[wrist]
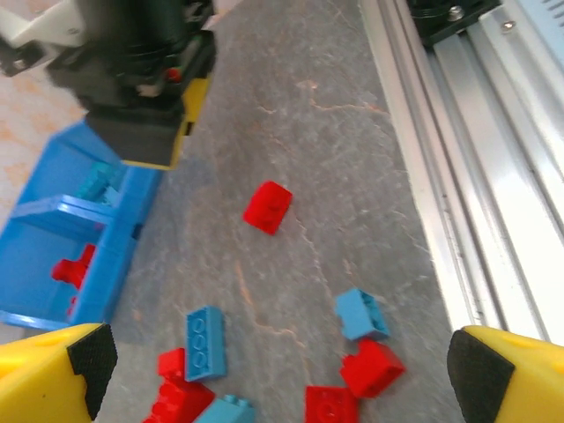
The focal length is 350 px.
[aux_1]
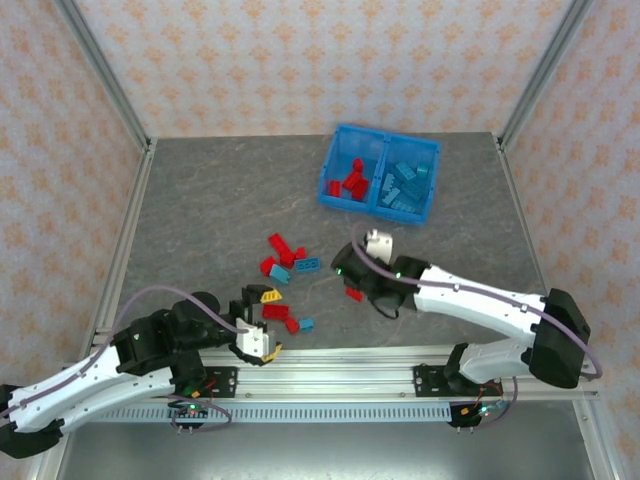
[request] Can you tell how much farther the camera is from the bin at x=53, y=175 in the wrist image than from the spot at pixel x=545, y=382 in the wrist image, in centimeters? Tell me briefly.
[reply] Estimated 54.6 cm.
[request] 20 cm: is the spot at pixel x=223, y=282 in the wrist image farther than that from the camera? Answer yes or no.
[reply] yes
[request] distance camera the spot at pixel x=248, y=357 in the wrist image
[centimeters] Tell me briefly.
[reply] 31.3 cm from the camera.
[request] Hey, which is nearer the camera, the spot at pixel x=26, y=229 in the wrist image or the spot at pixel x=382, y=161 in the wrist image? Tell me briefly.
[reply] The spot at pixel x=382, y=161 in the wrist image, I think.
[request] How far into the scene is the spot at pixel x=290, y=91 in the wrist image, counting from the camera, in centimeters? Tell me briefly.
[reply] That's 44.1 cm.
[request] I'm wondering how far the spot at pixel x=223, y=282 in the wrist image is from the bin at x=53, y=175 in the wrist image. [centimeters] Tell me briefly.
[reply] Straight line: 43.6 cm.
